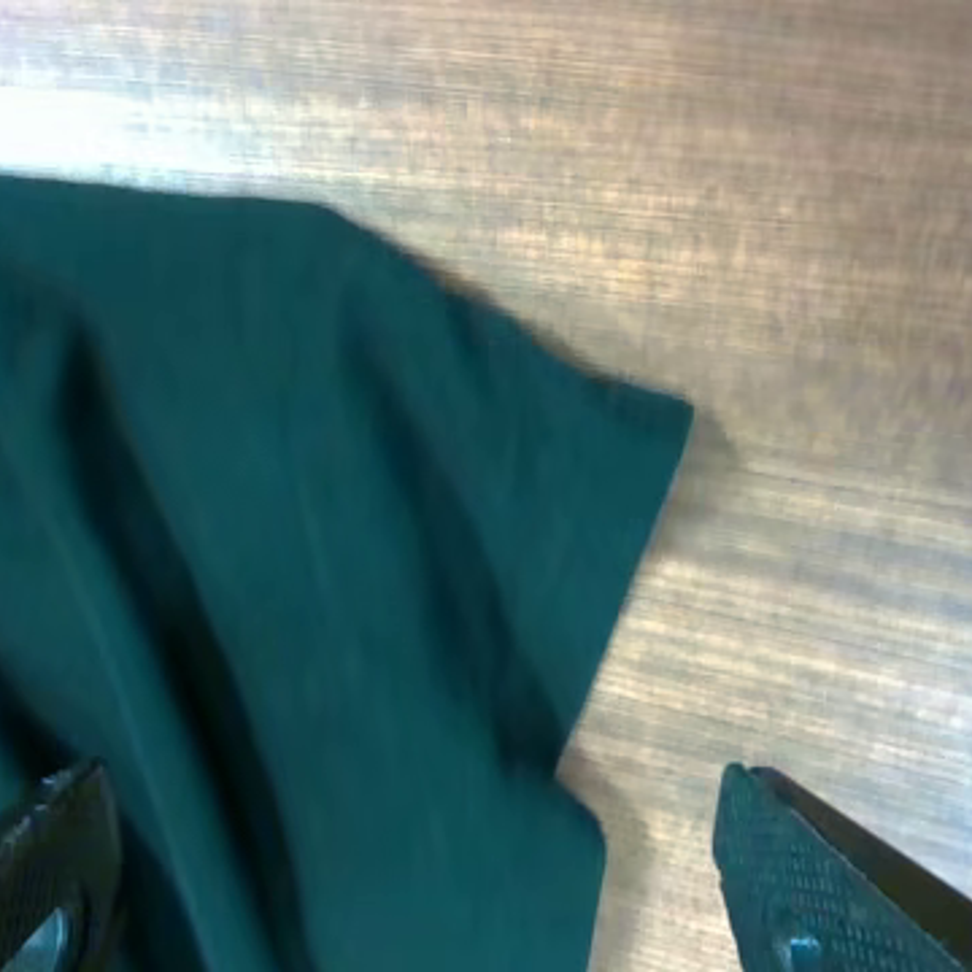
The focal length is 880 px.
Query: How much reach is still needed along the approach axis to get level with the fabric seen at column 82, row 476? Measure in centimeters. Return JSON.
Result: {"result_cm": 11.9}
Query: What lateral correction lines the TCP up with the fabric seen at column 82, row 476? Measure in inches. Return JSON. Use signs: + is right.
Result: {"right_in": -3.4}
